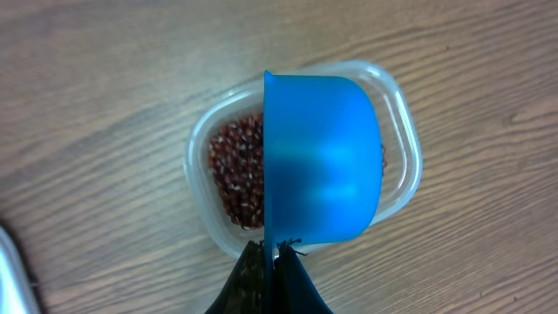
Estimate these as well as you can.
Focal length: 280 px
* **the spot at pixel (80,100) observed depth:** 0.231m.
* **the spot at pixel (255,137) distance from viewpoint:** 0.207m.
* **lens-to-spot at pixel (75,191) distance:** 0.231m.
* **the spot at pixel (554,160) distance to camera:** 0.313m.
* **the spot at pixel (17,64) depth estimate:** 0.224m.
